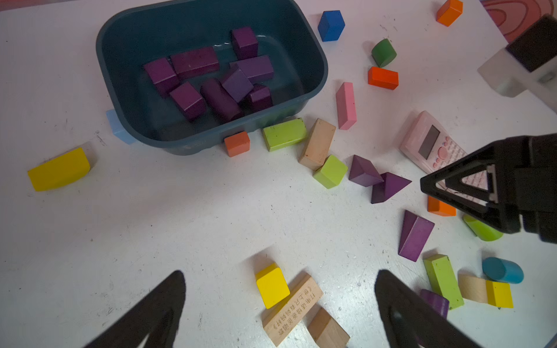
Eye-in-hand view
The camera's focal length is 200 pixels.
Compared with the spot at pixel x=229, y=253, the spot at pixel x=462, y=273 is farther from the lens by 0.05 meters.
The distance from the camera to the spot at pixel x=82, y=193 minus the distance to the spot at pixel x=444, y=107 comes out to -0.13 meters.
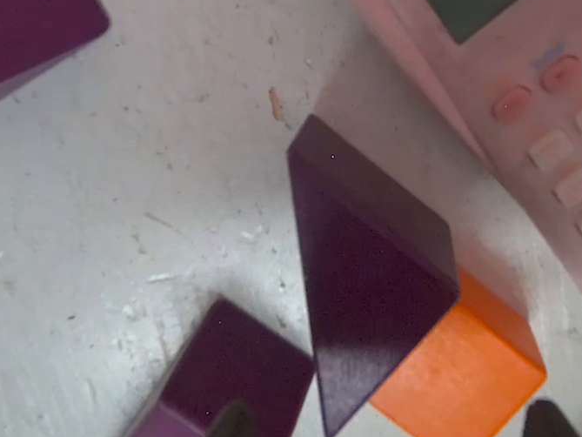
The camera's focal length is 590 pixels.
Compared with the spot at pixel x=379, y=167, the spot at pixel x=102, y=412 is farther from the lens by 0.04 meters.
